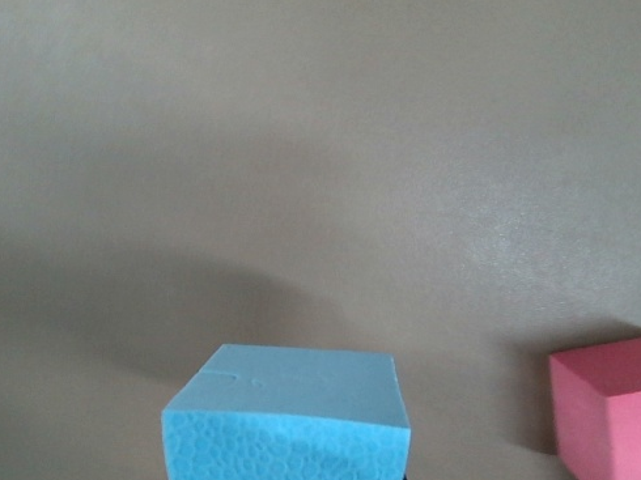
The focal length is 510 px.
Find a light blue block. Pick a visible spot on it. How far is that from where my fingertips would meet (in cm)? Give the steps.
Where the fingertips would meet: pixel (291, 476), depth ≈ 16.4 cm
Light blue block: pixel (285, 440), depth ≈ 12.2 cm
Ahead = object depth − fingertip depth = 12.2 − 16.4 = -4.2 cm
Right of the fingertips ≈ 0.1 cm
Down from the fingertips ≈ -2.4 cm
Straight-line distance = √(ahead² + right² + down²) = √((-4.2)² + 0.1² + (-2.4)²) = 4.8 cm
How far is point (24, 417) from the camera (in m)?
0.278
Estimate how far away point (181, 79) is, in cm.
24.2
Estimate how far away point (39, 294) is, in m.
0.265
